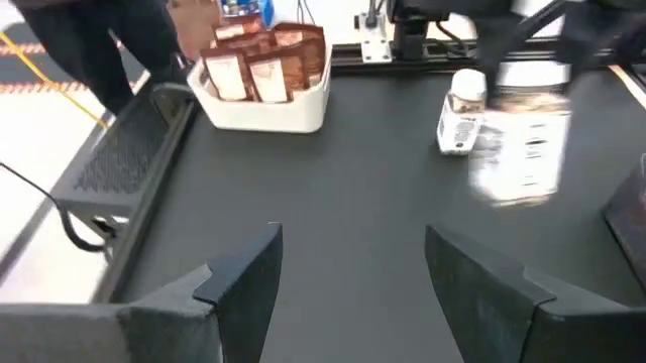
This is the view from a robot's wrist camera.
Question: With col = 1 - int(2 * x / width), which index would the white lid near column 467, row 85 get, column 1 or column 0? Answer in JSON.
Answer: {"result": "column 0"}

Question: If this photo were printed across a two-page spread, which page would the white lid near column 467, row 85 be on, left or right? Answer in JSON.
Answer: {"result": "right"}

Question: If the camera wanted to lean toward the white-lidded jar near column 460, row 117, which way would it lean, right or left? Answer in JSON.
Answer: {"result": "right"}

Question: Which vertical rule-of-thirds line is the white-lidded jar near column 460, row 117 farther from: left or right? Answer in JSON.
Answer: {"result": "left"}

